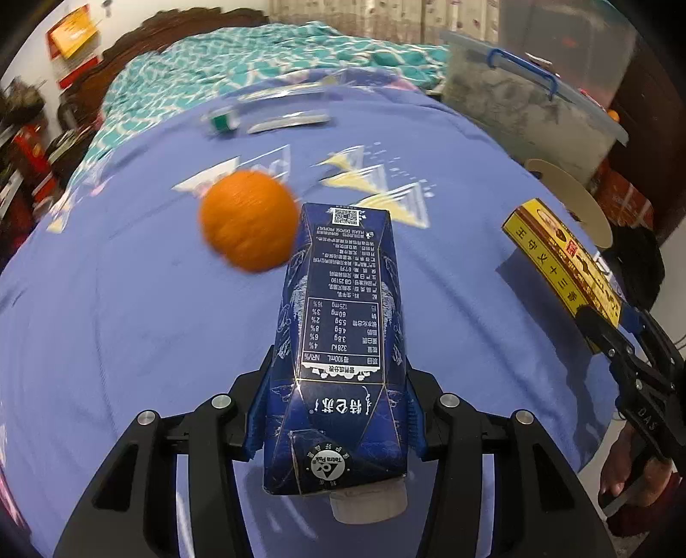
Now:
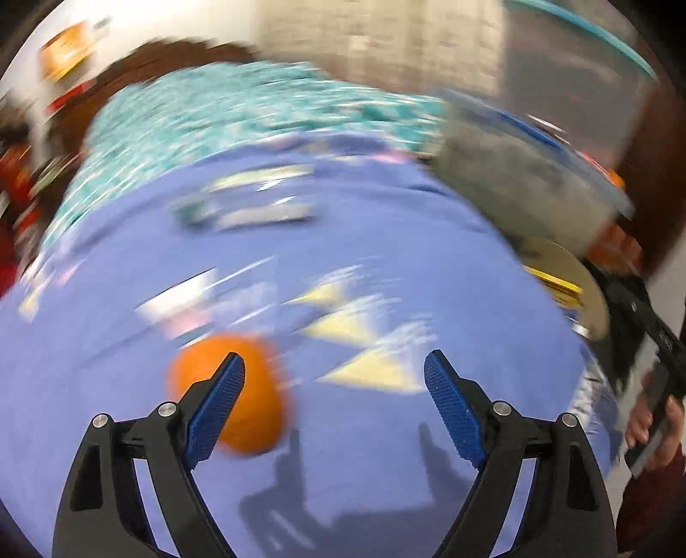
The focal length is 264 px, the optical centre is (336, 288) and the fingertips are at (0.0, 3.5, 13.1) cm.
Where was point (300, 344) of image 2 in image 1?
[318, 189]
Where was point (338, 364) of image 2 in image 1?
[352, 201]
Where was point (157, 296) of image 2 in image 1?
[190, 178]
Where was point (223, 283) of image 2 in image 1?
[247, 164]
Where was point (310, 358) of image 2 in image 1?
[327, 196]
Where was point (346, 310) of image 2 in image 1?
[357, 172]
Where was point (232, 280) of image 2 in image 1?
[254, 161]
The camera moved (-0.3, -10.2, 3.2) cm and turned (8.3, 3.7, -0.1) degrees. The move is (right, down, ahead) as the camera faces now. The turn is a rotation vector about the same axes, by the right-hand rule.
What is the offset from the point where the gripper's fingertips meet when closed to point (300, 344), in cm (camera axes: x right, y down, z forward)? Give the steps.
Match in image 1: (318, 189)
Lens distortion: small
Without the rotation = (318, 189) rotated by (-8.3, -3.7, 0.1) degrees = (302, 230)
Disparity in y = 230 - 344 = -114 px
Pixels from centre = 230 - 288 = -58 px
Depth = (focal length * move down - pixels from centre * move ahead) / disparity = (264 * (-10.2) - (-58) * 3.2) / (-114) = (-2692.8 - (-185.6)) / (-114) = -2507.2 / (-114) = 22.0 cm
Right of the camera = (x - centre x) * depth / focal length = (300 - 336) * 22.0 / 264 = -3.0 cm
Down from the camera = (y - centre y) * depth / focal length = (344 - 288) * 22.0 / 264 = 4.7 cm
Offset = (right, down, depth) - fingertips = (-3.0, 4.7, 22.0) - (0.0, 3.5, 13.1) = (-3.0, 1.2, 8.9) cm
Between the fingers? no
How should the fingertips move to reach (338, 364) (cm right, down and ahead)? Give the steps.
Match in image 1: (352, 201)
Lens distortion: small
Without the rotation = (352, 201) rotated by (-8.3, -3.7, 0.1) degrees = (335, 242)
Disparity in y = 242 - 364 = -122 px
Pixels from centre = 242 - 288 = -46 px
Depth = (focal length * move down - pixels from centre * move ahead) / disparity = (264 * (-10.2) - (-46) * 3.2) / (-122) = (-2692.8 - (-147.2)) / (-122) = -2545.6 / (-122) = 20.9 cm
Right of the camera = (x - centre x) * depth / focal length = (338 - 336) * 20.9 / 264 = 0.2 cm
Down from the camera = (y - centre y) * depth / focal length = (364 - 288) * 20.9 / 264 = 6.0 cm
Offset = (right, down, depth) - fingertips = (0.2, 6.0, 20.9) - (0.0, 3.5, 13.1) = (0.2, 2.5, 7.8) cm
Between the fingers? no
